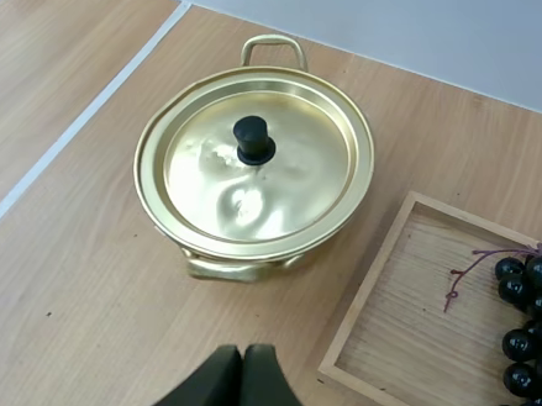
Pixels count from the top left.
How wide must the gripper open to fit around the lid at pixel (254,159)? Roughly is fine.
17 cm.
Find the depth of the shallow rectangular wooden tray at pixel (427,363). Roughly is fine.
33 cm.
